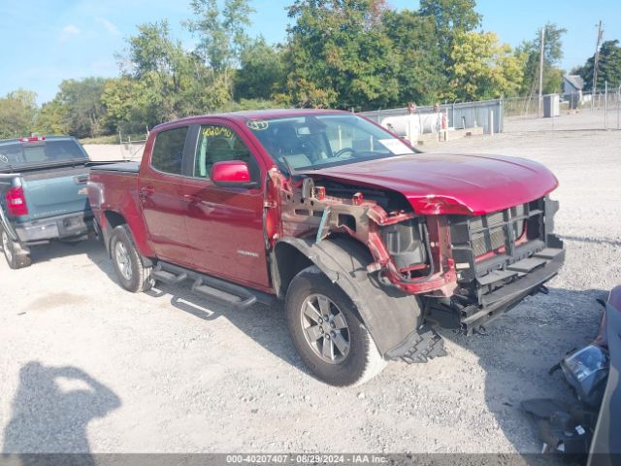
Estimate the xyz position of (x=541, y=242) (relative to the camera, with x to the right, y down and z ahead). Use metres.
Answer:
(1.77, 0.07, 4.12)

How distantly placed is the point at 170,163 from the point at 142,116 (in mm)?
52157

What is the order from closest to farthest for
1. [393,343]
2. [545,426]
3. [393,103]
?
[545,426], [393,343], [393,103]

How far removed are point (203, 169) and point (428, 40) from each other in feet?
166

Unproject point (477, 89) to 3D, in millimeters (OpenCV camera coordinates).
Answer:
(17450, -14921, 55969)

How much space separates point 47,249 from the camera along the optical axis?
990cm

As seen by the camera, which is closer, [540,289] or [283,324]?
[540,289]

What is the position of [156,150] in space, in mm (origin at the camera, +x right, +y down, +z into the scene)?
(-1679, -895, 5859)

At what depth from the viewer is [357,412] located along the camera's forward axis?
12.1 feet

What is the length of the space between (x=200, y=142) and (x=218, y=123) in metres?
0.32

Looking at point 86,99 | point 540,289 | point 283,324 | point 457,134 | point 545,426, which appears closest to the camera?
point 545,426

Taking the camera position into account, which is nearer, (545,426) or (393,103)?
(545,426)

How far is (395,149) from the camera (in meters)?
5.14

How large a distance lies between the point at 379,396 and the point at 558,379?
4.10ft

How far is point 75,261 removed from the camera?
8711 mm

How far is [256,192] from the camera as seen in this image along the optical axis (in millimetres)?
4402

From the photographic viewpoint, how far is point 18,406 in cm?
418

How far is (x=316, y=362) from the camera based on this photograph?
405cm

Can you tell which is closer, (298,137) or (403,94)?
(298,137)

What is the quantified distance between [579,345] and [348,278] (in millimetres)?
2042

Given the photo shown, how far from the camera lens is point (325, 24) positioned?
4319 centimetres

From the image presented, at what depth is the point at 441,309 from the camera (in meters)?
3.72

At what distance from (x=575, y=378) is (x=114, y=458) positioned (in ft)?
9.51
